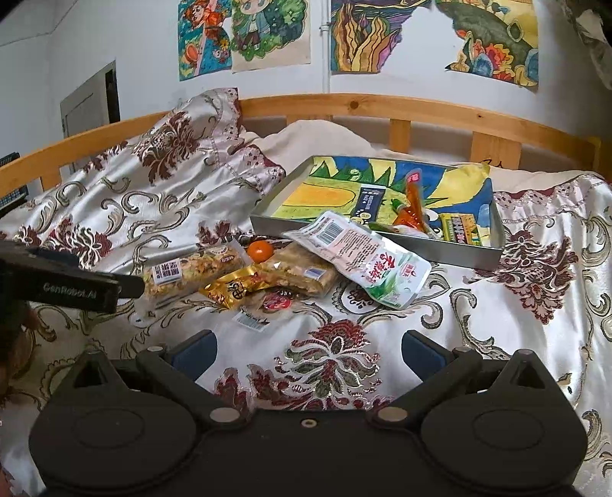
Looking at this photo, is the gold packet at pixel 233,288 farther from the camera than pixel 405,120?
No.
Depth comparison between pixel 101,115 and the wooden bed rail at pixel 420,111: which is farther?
It would be pixel 101,115.
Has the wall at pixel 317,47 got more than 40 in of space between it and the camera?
No.
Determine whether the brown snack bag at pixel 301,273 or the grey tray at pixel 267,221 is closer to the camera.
The brown snack bag, I think.
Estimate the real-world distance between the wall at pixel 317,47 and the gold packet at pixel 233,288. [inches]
25.8 in or so.
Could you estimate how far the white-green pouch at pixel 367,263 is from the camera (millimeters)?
Approximately 309 mm.
